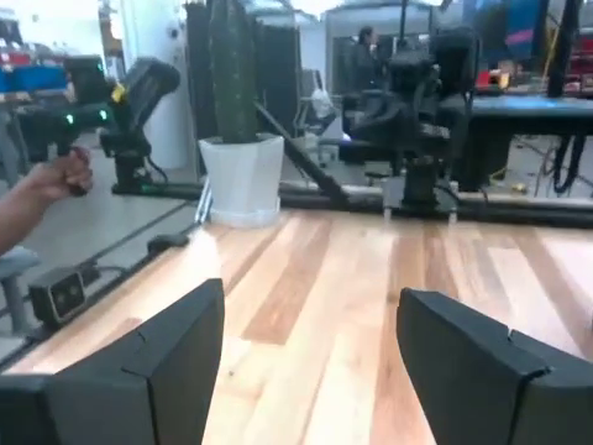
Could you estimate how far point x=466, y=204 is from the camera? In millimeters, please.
729mm or so.
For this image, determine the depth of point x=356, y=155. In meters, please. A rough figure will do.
Depth: 1.12m.
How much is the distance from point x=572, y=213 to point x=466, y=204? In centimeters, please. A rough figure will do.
I'd say 16cm.
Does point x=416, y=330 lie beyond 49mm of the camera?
Yes
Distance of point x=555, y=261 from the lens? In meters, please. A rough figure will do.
Looks like 0.56m.
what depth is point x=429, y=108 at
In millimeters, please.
The depth is 507mm.
